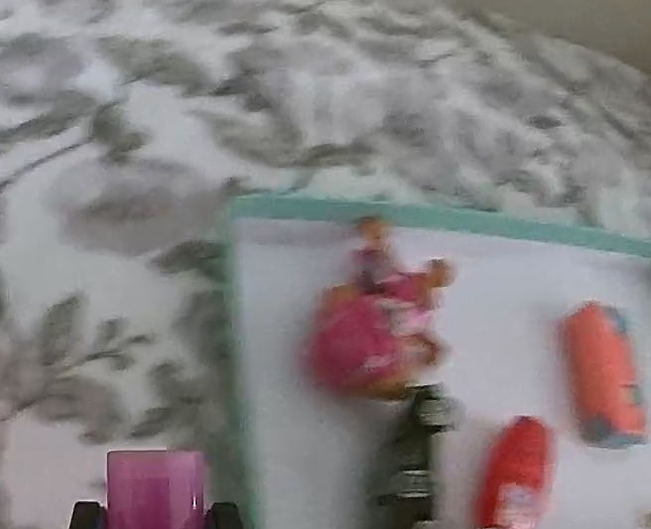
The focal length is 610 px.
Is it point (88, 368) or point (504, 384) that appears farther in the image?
point (504, 384)

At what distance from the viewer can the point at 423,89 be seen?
1.278 ft

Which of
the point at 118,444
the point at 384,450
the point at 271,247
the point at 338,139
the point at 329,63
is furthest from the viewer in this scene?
the point at 329,63

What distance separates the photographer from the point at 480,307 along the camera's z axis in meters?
0.302

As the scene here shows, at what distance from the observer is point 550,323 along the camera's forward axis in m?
0.314

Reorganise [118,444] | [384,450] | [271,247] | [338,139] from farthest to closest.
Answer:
1. [338,139]
2. [271,247]
3. [384,450]
4. [118,444]

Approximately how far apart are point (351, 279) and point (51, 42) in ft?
0.723

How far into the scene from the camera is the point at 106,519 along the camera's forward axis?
0.108m

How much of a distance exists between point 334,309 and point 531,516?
0.120m

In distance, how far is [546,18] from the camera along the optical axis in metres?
0.535

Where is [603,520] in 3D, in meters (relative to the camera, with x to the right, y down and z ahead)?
(0.147, 0.115, 0.264)

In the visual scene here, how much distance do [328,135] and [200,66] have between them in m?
0.083

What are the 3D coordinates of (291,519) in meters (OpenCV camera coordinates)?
(-0.010, 0.096, 0.218)

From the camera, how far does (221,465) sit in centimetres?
22.1

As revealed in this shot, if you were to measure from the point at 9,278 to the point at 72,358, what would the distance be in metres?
0.049

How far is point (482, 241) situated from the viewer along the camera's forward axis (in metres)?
0.324

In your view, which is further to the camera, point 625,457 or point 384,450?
point 625,457

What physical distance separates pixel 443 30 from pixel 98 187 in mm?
300

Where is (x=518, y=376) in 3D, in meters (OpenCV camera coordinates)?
(0.097, 0.051, 0.289)

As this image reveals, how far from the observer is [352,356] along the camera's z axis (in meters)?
0.237

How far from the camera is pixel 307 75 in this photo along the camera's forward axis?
0.360 meters

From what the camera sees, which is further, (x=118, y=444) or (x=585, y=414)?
(x=585, y=414)

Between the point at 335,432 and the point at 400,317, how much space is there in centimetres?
5.3
